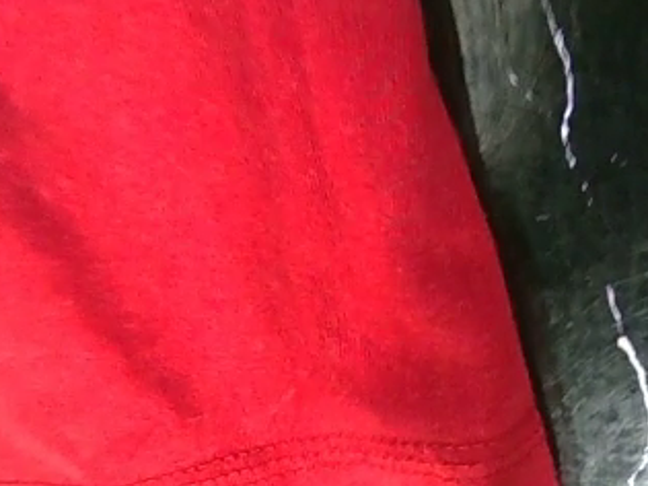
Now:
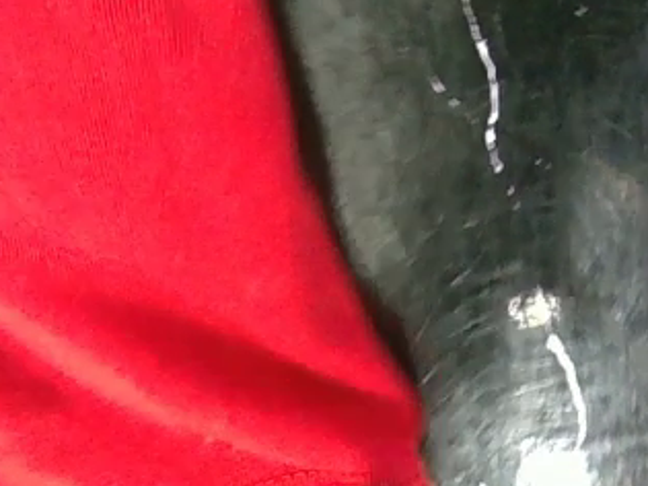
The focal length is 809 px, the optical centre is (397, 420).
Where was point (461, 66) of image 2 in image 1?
[535, 60]
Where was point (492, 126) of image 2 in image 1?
[566, 120]
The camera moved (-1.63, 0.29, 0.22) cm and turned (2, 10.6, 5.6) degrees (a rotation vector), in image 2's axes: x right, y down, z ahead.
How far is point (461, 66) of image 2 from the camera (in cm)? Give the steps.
Same point in image 1: (535, 60)
Lens distortion: small
Without the rotation = (535, 60) rotated by (-2, -10.6, -5.6) degrees = (350, 93)
Shift in x = 350 - 461 = -111 px
Pixels from centre = 350 - 397 = -47 px
Depth = (focal length * move right - pixels from centre * move ahead) / shift = (809 * (-1.63) - (-47) * 0.22) / (-111) = (-1318.67 - (-10.34)) / (-111) = -1308.33 / (-111) = 11.8 cm
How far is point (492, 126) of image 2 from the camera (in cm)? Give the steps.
Same point in image 1: (566, 120)
Lens distortion: small
Without the rotation = (566, 120) rotated by (-2, -10.6, -5.6) degrees = (385, 149)
Shift in x = 385 - 492 = -107 px
Pixels from centre = 385 - 397 = -12 px
Depth = (focal length * move right - pixels from centre * move ahead) / shift = (809 * (-1.63) - (-12) * 0.22) / (-107) = (-1318.67 - (-2.64)) / (-107) = -1316.03 / (-107) = 12.3 cm
